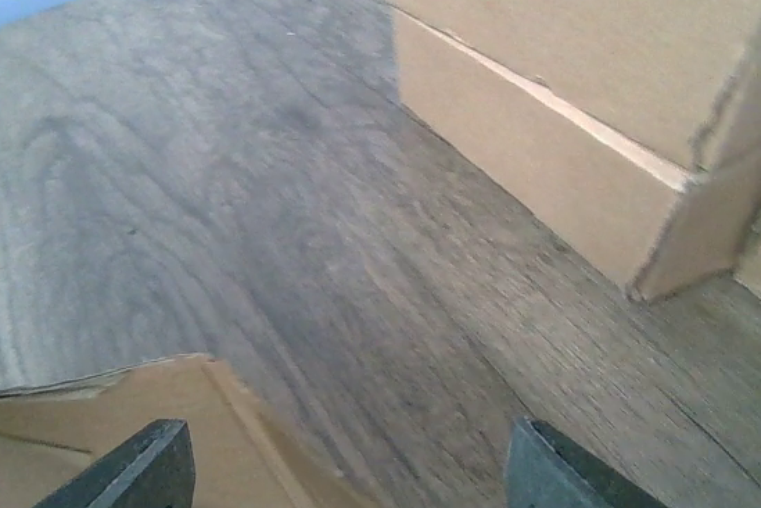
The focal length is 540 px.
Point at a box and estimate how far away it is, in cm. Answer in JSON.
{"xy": [657, 225], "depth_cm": 18.7}
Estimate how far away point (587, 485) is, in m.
0.071
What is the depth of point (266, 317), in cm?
24.2
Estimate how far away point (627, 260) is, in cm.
21.0
